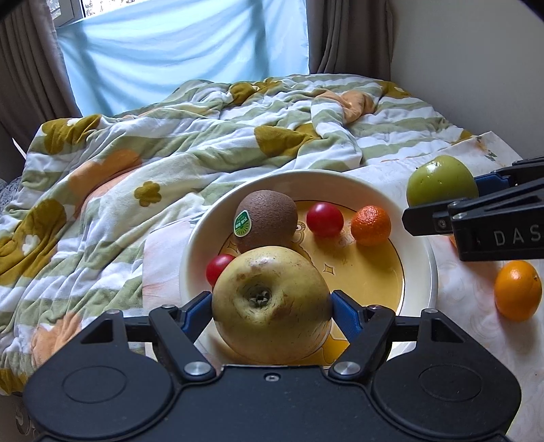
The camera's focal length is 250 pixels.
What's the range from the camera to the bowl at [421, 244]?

17 cm

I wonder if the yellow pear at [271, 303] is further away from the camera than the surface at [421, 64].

no

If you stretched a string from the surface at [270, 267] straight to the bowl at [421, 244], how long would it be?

13 cm

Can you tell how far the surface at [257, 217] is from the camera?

19 cm

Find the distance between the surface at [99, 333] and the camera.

7 cm

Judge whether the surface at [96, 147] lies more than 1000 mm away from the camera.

no

